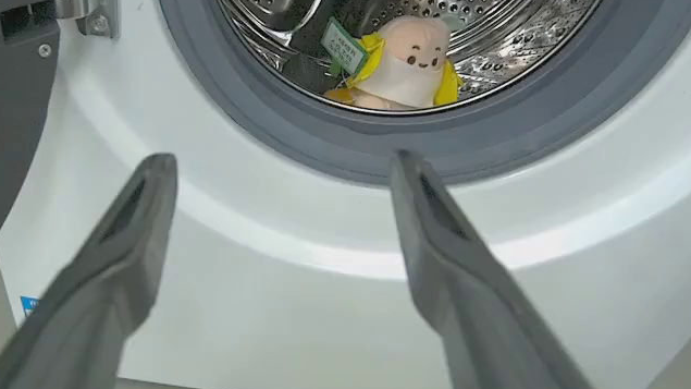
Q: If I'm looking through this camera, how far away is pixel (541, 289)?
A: 466 millimeters.
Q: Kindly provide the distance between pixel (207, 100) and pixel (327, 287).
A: 190 millimeters.
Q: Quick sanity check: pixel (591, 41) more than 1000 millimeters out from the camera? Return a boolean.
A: False
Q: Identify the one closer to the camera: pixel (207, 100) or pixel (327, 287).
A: Pixel (207, 100).
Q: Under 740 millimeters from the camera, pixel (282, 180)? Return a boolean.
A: True
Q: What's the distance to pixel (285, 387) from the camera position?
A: 562 millimeters.
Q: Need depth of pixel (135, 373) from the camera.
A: 551 millimeters.
